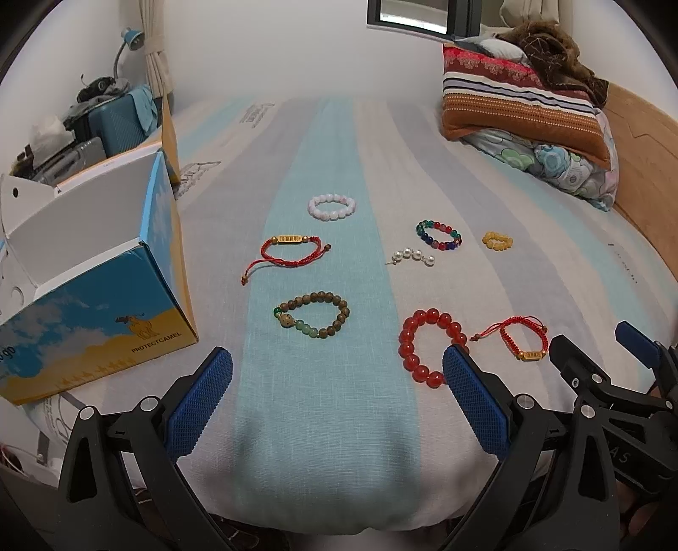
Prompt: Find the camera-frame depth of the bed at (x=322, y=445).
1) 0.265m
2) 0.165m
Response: 2) 0.165m

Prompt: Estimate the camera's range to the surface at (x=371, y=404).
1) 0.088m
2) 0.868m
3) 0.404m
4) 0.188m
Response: 4) 0.188m

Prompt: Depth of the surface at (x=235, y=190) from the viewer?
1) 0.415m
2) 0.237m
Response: 1) 0.415m

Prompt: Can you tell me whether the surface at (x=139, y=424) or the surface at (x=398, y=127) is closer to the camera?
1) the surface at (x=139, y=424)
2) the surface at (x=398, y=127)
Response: 1) the surface at (x=139, y=424)

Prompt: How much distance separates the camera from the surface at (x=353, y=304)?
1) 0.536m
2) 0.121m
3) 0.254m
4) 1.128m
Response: 3) 0.254m

